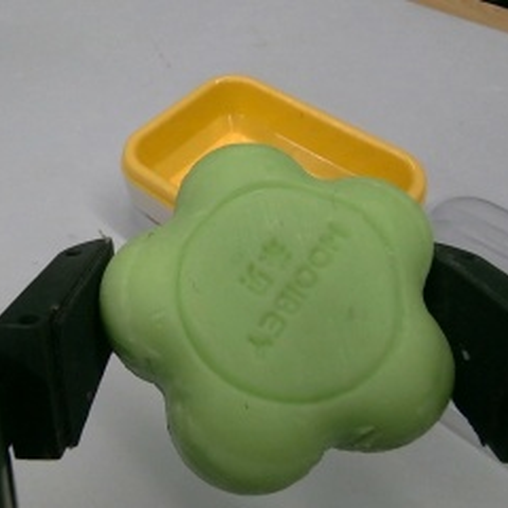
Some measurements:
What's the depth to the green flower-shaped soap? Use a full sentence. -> The green flower-shaped soap lies at roughly 2.8 in from the camera.
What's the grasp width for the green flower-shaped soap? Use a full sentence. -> Measured across, the green flower-shaped soap comes to 2.2 in.
